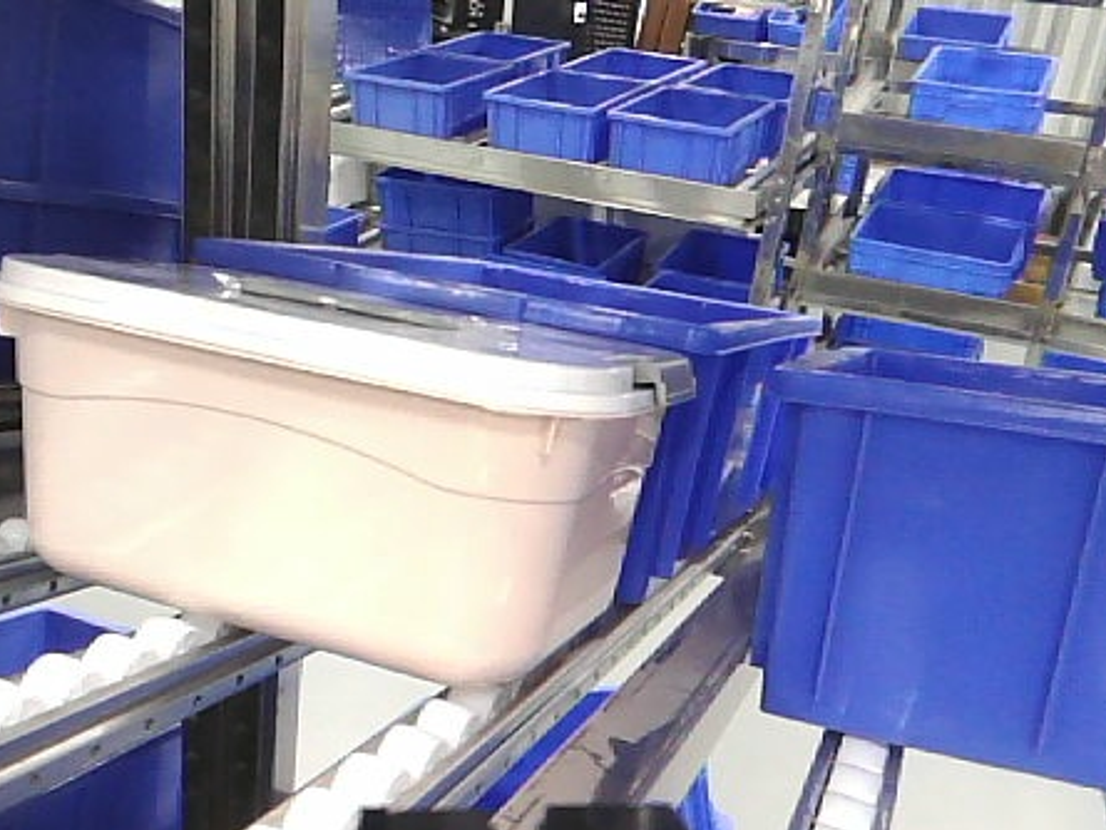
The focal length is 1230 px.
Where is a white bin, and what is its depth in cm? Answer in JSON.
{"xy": [366, 478], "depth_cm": 52.6}
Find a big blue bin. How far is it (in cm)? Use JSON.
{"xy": [1035, 572], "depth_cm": 52.6}
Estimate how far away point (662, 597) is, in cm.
66.8
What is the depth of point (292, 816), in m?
0.425
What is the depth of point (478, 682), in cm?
54.9
